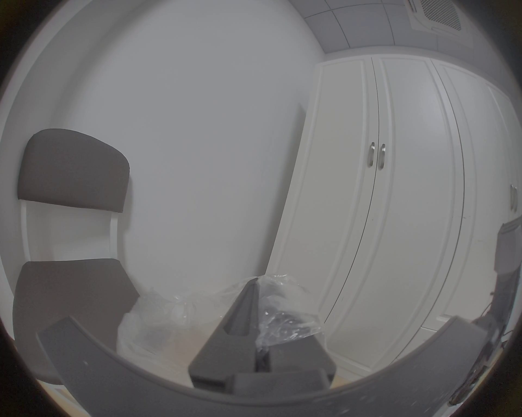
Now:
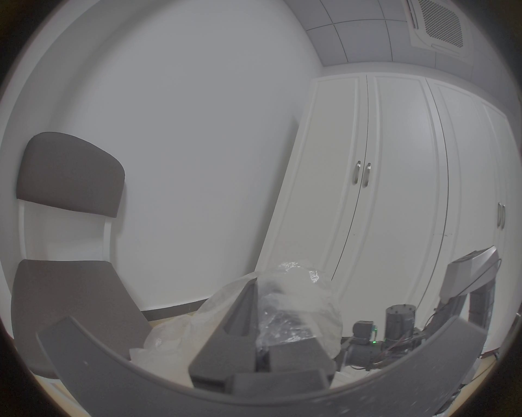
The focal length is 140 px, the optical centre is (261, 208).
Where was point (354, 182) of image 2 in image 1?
[369, 165]
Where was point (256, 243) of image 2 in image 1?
[268, 235]
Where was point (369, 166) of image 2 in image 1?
[383, 148]
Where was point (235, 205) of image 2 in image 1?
[245, 196]
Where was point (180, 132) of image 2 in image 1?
[185, 122]
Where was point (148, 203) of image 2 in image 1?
[156, 196]
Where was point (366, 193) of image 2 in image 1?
[382, 175]
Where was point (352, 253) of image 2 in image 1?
[371, 239]
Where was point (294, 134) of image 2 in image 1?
[301, 122]
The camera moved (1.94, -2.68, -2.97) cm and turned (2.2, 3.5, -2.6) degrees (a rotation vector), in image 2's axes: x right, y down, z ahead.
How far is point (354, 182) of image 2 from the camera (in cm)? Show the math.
Match in image 1: (369, 165)
Lens distortion: too large to triangulate
Estimated depth ≈ 54.0 cm
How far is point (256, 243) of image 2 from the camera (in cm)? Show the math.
Match in image 1: (268, 235)
Lens distortion: small
Corrected for the turn = (268, 235) rotated by (-2.2, -3.5, 2.6) degrees = (258, 241)
Shift in x = 258 - 256 = 2 px, too small to triangulate
Estimated depth ≈ 107.0 cm
